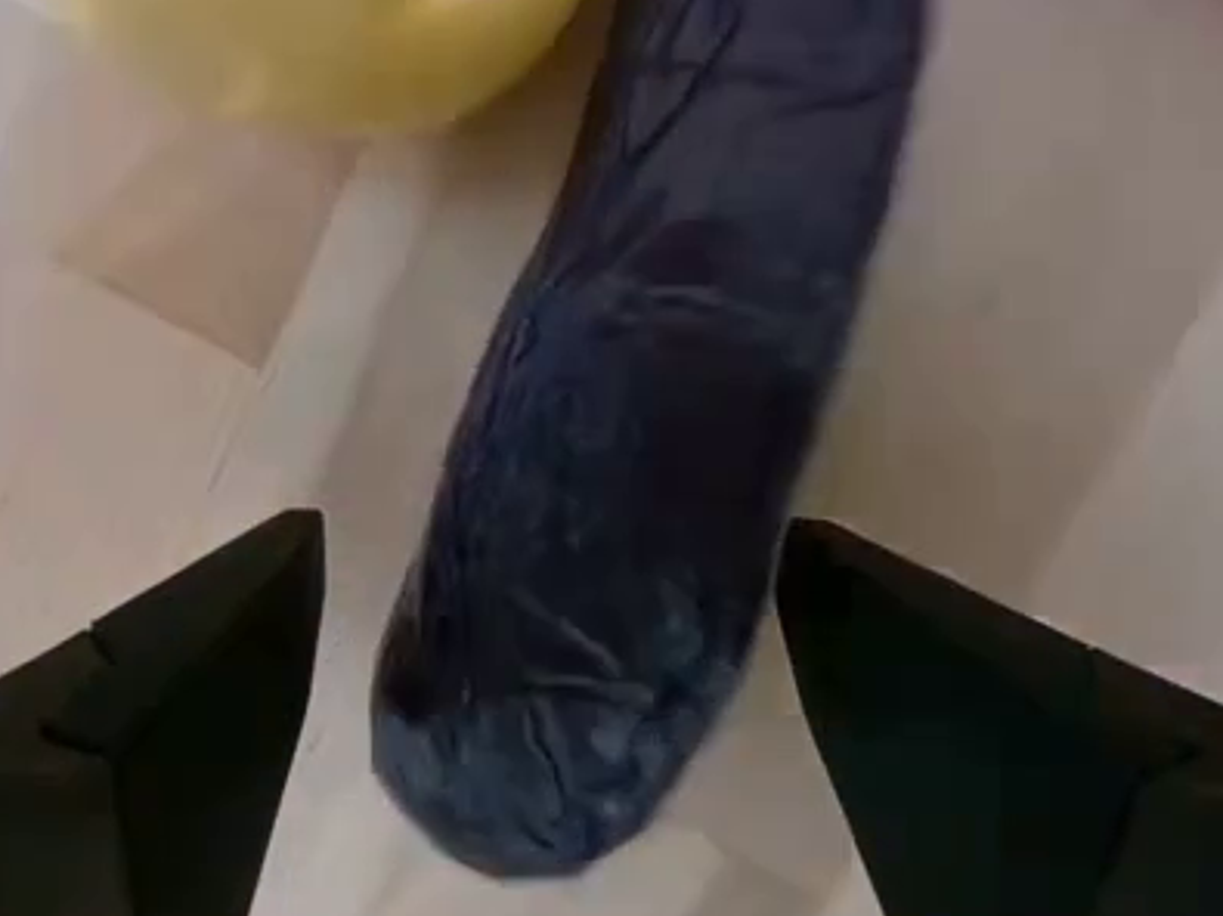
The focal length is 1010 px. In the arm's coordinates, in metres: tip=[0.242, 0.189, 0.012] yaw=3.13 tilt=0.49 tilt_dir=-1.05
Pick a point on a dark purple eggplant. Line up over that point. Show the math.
Dark purple eggplant: pixel (657, 413)
Going straight down, the gripper lands at: (557, 566)
Offset right in the picture ≈ 0.013 m
Offset up in the picture ≈ 0.016 m
Picture right, in the arm's axes = (cos(yaw), sin(yaw)) = (cos(3.13), sin(3.13)) = (-1.000, 0.012)
Picture up, in the arm's axes = (-sin(yaw), cos(yaw)) = (-0.012, -1.000)
Move = offset right * picture right + offset up * picture up = 0.013 * (-1.000, 0.012) + 0.016 * (-0.012, -1.000) = (-0.013, -0.016) m
Target = tip + move = (0.242, 0.189) + (-0.013, -0.016) = (0.229, 0.173) m
Distance to move = sqrt((-0.013)^2 + (-0.016)^2) = 0.021 m
Lined up before the move (within 0.02 m)? 0.021 >= 0.02, so no
